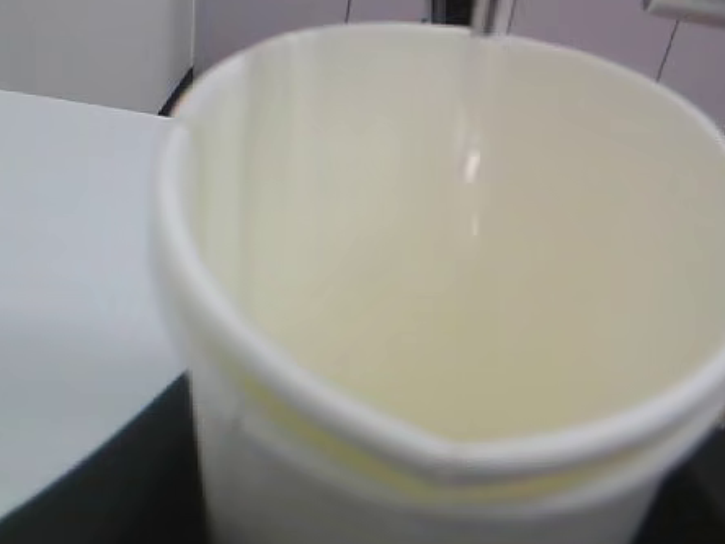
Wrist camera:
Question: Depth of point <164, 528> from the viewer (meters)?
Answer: The depth is 0.093 m.

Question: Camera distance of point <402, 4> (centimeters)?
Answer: 193.6 cm or so.

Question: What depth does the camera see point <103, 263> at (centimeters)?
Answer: It's about 36.3 cm away.

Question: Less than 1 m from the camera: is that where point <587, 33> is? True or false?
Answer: False.

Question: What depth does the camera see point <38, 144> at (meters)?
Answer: It's about 0.442 m away.

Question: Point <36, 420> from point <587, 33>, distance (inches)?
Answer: Roughly 77.1 in in a straight line.

